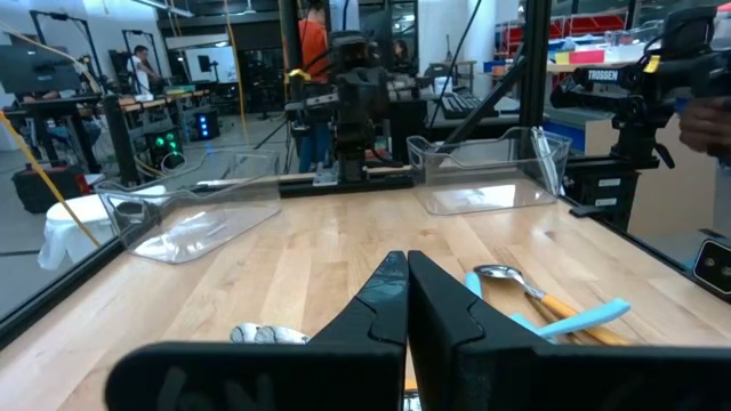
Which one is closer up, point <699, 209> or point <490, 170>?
point <490, 170>
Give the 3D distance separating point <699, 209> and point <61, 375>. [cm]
272.4 cm
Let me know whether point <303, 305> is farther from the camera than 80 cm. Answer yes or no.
no
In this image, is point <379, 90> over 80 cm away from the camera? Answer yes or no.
no
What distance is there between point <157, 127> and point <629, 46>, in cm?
396.6 cm
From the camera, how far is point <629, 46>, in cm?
230.5 cm
